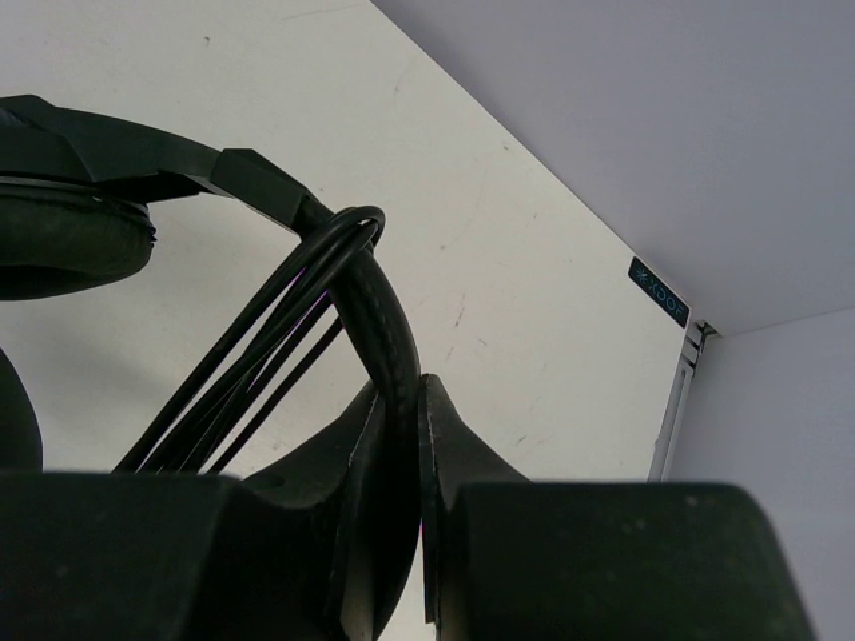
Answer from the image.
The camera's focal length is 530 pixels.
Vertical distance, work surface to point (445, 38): 2 cm.
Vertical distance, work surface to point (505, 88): 3 cm.
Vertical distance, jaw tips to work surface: 27 cm.
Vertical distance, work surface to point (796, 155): 19 cm.
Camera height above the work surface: 40 cm.
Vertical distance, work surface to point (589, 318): 0 cm.
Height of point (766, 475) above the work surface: 8 cm.
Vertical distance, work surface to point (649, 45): 16 cm.
